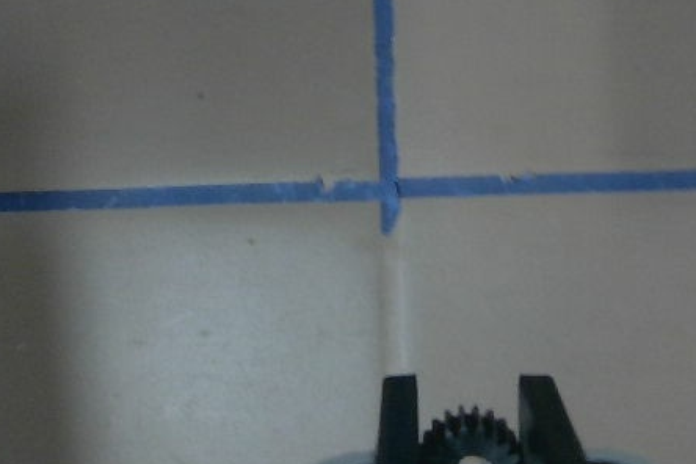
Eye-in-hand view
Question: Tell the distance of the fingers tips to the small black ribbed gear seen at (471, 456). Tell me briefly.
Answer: Close to 0.9 centimeters.

